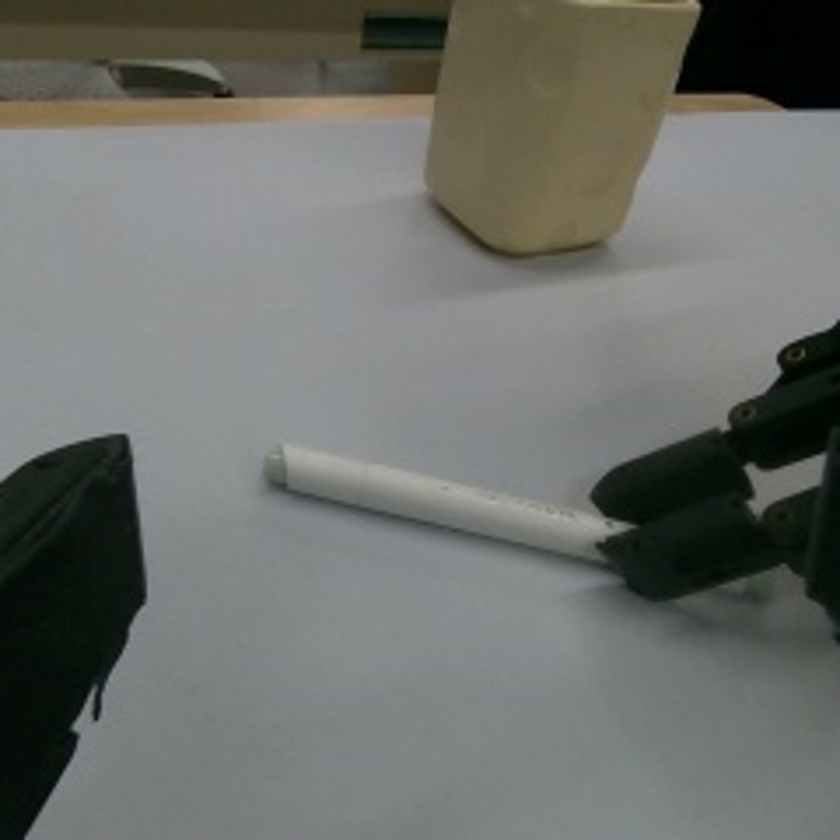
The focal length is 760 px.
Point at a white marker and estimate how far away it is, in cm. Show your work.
Position in the image: (379, 488)
Edges: (266, 462), (600, 539)
Apparent size = sqrt((600 - 266)^2 + (539 - 462)^2) = 343 px
Actual size: about 9.8 cm
Depth = focal length * actual size / apparent size = 760 * 9.8 / 343 = 21.7 cm
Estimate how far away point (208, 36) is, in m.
1.388
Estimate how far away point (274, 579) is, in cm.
19.9
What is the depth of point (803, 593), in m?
0.221
